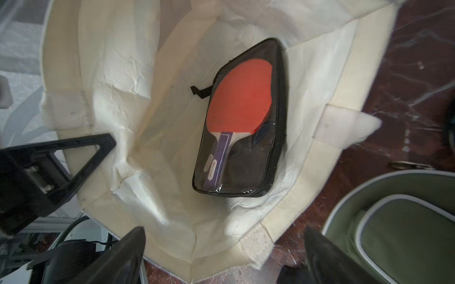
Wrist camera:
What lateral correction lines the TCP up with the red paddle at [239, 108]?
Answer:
right 2.6cm
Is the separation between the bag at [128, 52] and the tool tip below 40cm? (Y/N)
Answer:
Y
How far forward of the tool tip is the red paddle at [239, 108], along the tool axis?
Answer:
20.8cm
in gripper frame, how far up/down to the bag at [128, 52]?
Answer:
up 9.2cm
